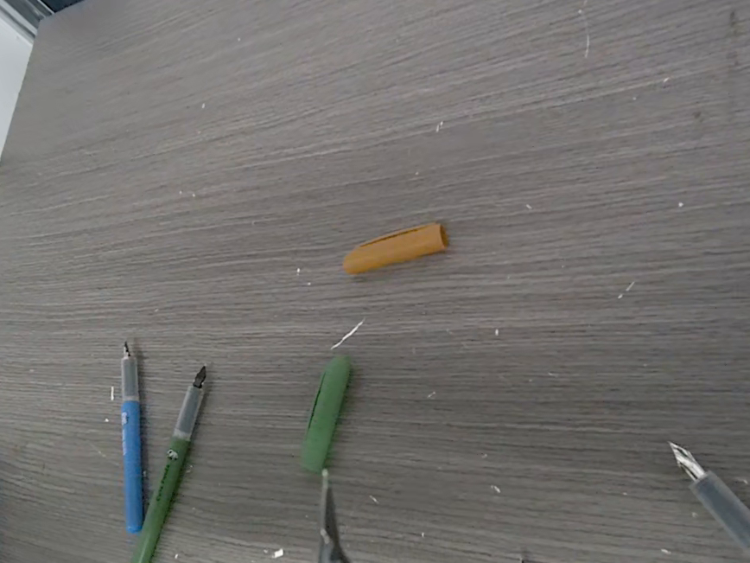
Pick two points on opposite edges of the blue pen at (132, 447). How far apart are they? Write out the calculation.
Actual size ≈ 12.3 cm
Edges: (126, 342), (137, 532)
Size in pixels = √((137 - 126)² + (532 - 342)²) = 190 px
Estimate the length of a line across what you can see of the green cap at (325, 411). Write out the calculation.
Actual size ≈ 6.0 cm
Edges: (309, 470), (341, 355)
Size in pixels = √((341 - 309)² + (470 - 355)²) = 119 px
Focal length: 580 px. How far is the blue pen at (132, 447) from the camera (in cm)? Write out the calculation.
Depth = focal length · actual size / size in pixels = 580 · 12.3 / 190 = 37.5 cm
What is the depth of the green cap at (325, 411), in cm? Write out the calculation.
Depth = focal length · actual size / size in pixels = 580 · 6.0 / 119 = 29.2 cm
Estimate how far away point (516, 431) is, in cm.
26.7
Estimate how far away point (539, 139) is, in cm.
30.0
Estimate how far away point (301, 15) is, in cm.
41.9
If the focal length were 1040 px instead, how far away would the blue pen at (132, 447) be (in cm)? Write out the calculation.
Depth = focal length · actual size / size in pixels = 1040 · 12.3 / 190 = 67.3 cm
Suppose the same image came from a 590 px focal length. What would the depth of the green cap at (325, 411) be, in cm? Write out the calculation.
Depth = focal length · actual size / size in pixels = 590 · 6.0 / 119 = 29.7 cm
